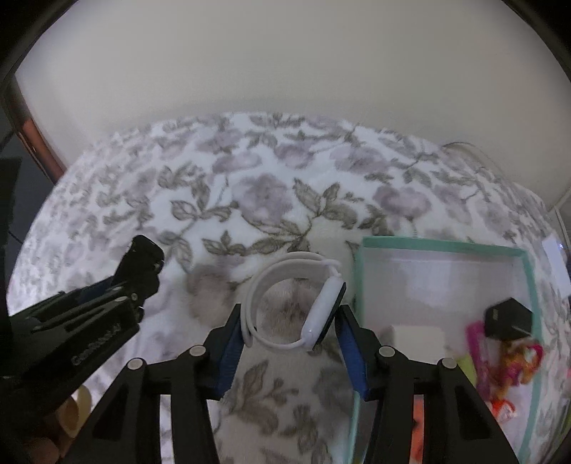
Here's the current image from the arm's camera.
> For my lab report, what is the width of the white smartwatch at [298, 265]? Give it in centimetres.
Looks like 4 centimetres.
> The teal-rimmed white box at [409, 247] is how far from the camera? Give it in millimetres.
Somewhere near 171 millimetres.
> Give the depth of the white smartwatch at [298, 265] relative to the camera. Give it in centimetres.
Roughly 12 centimetres from the viewpoint.
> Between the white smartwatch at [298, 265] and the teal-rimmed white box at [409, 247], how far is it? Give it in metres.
~0.11 metres
